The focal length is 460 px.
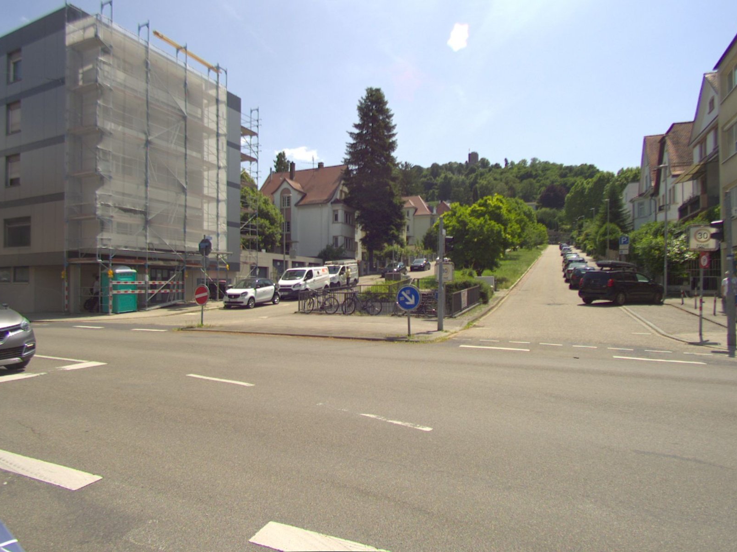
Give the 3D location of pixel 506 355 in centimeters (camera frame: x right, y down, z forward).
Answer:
(268, 151, 923)

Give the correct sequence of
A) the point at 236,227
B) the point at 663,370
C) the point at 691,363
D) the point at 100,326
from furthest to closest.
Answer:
the point at 236,227, the point at 100,326, the point at 691,363, the point at 663,370

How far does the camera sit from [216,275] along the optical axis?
89.0ft

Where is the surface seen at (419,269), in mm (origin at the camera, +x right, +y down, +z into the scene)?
(5988, -729, 55624)

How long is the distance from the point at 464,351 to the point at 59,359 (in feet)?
26.9

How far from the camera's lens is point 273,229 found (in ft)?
159

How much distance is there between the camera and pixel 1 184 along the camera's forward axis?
2363 cm

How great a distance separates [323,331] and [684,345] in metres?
8.95

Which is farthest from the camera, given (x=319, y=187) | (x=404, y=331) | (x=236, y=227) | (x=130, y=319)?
(x=319, y=187)

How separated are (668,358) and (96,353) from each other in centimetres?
1167

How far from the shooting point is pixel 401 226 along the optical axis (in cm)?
5380

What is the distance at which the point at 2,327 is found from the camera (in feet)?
25.0

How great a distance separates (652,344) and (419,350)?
5.55m

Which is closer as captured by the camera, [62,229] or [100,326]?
[100,326]

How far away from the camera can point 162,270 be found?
86.4 ft

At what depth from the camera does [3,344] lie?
24.6ft

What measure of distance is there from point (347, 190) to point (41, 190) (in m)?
36.3

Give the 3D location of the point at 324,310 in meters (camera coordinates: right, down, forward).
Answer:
(-1.82, 1.38, 18.89)

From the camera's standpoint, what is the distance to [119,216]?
23803mm

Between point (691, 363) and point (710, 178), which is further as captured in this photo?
point (710, 178)

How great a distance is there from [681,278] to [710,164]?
888cm

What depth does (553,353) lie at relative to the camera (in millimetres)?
9582

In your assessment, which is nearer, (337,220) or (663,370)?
(663,370)
